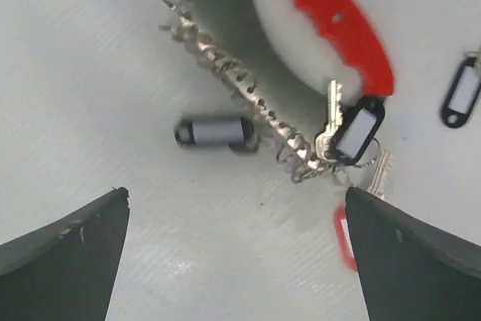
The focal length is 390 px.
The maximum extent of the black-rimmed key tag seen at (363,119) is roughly 47 millimetres.
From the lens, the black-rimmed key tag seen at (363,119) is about 254 millimetres away.
